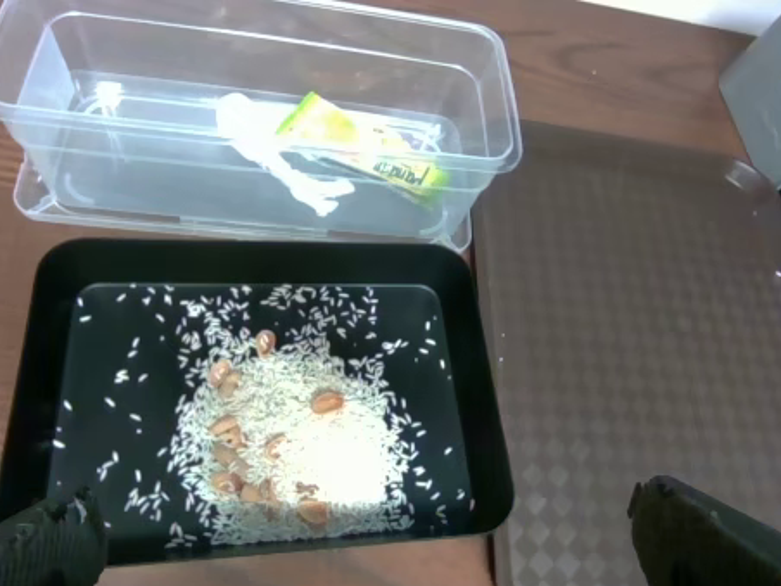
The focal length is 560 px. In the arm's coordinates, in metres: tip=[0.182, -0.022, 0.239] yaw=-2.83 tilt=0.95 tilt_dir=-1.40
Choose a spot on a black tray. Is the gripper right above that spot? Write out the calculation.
Black tray: pixel (419, 275)
Where the gripper would land: (273, 574)
Error right in the image ≈ 0.087 m
Error up in the image ≈ 0.196 m
Image right, in the arm's axes = (cos(yaw), sin(yaw)) = (cos(-2.83), sin(-2.83)) = (-0.952, -0.307)
Image up, in the arm's axes = (-sin(yaw), cos(yaw)) = (0.307, -0.952)
Move = error right × image right + error up × image up = 0.087 × (-0.952, -0.307) + 0.196 × (0.307, -0.952) = (-0.023, -0.213) m
New position = tip + move = (0.182, -0.022) + (-0.023, -0.213) = (0.159, -0.235) m
Length of the move = √((-0.023)² + (-0.213)²) = 0.214 m
Lined up (within 0.02 m)? 0.214 ≥ 0.02, so no
